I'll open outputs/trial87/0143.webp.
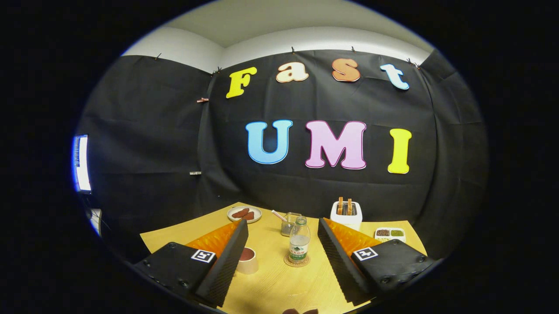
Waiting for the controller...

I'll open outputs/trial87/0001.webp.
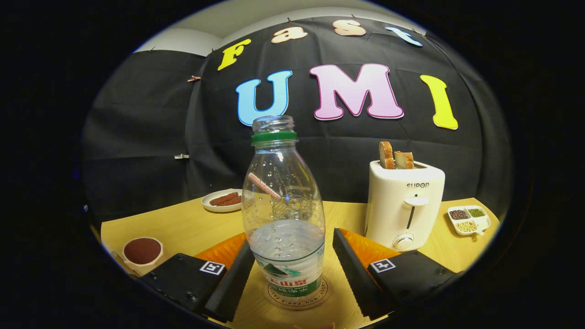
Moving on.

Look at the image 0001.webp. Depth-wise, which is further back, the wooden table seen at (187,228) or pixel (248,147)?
Pixel (248,147), by depth.
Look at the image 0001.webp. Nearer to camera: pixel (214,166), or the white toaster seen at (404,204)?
Closer: the white toaster seen at (404,204)
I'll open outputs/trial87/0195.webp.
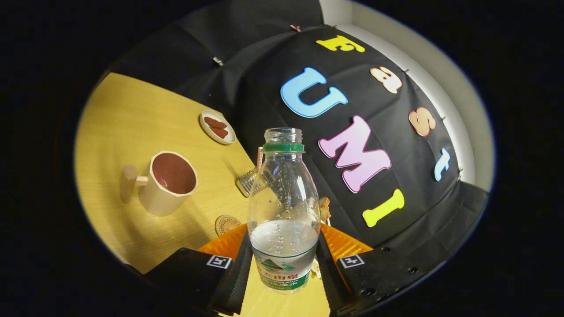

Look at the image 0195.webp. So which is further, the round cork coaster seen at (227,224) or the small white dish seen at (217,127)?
The farther one is the small white dish.
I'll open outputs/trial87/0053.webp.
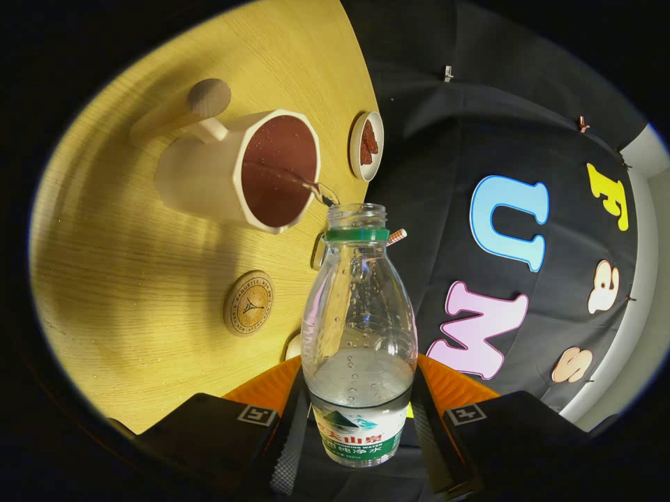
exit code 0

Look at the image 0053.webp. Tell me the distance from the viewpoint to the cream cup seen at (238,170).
The depth is 7.9 centimeters.
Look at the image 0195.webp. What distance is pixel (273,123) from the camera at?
Maybe 69.2 centimeters.
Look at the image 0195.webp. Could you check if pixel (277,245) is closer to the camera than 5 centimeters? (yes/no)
No
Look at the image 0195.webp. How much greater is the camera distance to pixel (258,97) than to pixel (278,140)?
It's 59.7 centimeters deeper.
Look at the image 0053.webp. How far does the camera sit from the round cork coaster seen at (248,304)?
That's 24.1 centimeters.
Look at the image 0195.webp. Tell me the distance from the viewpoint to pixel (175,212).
It's 18.6 centimeters away.
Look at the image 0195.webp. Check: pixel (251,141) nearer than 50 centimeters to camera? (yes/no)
No
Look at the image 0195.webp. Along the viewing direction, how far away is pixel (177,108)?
Pixel (177,108) sits about 42.6 centimeters away.
